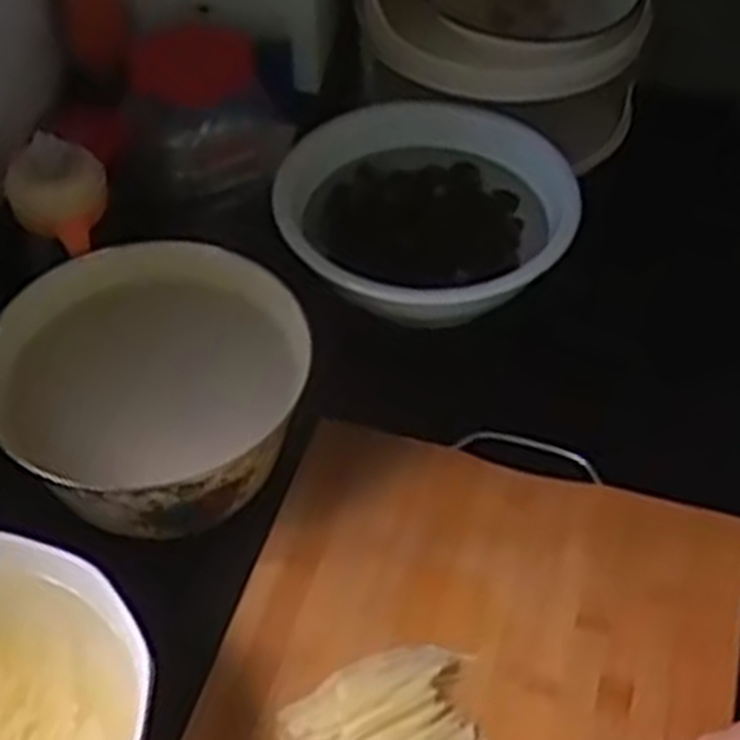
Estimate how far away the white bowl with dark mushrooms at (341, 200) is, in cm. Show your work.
Opposite edges: (272, 212), (582, 212)
Actual size ≈ 24.6 cm
Apparent size = 582 - 272 = 310 px
Focal length ≈ 1160 px
Depth = focal length × actual size / apparent size = 1160 × 24.6 / 310 = 92.1 cm
